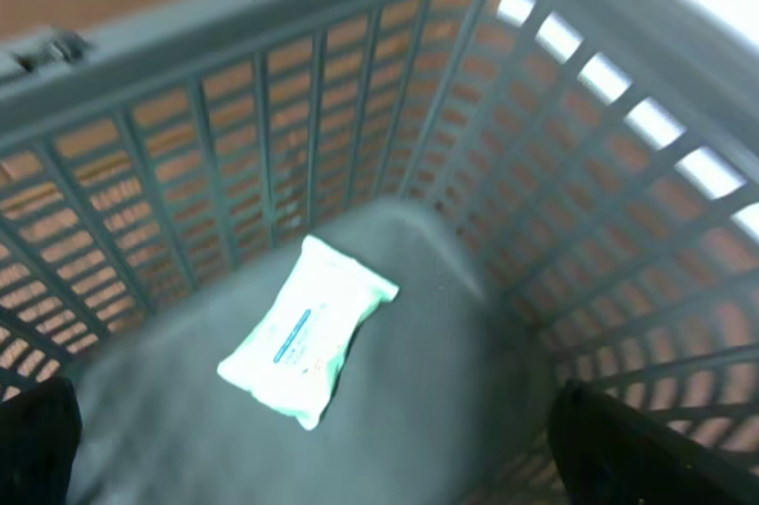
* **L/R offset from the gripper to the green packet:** 2 centimeters to the left.
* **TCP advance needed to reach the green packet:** 22 centimeters.
